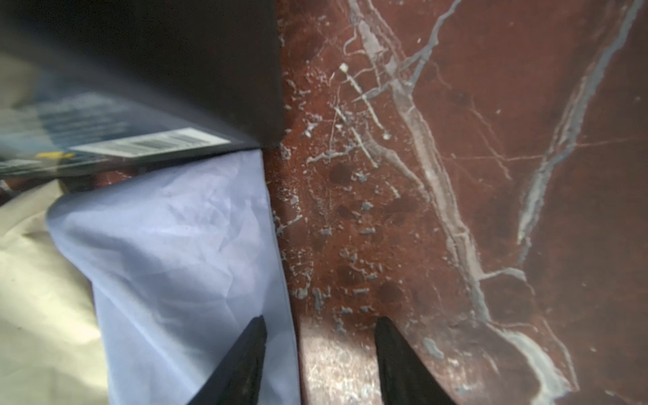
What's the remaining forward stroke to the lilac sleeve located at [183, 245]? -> 0.9 centimeters
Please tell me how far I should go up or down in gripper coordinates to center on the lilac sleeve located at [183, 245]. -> 3.3 centimeters up
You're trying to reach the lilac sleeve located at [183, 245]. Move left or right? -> left
